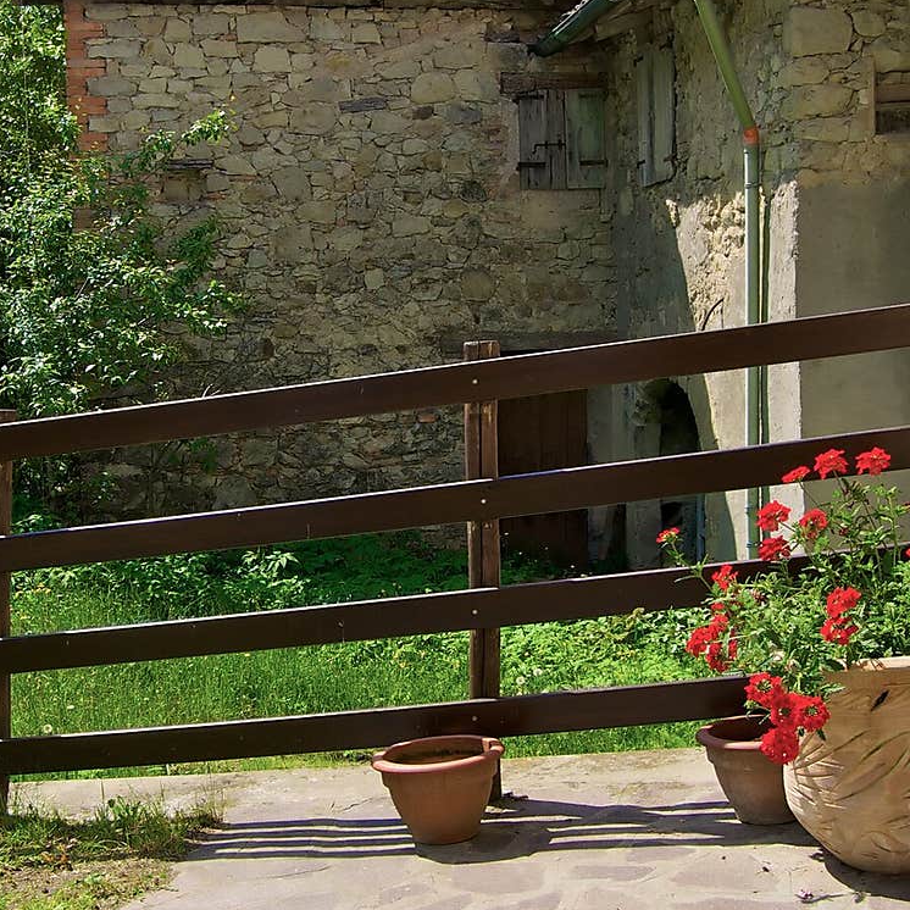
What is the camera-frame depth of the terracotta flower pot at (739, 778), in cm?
376.0
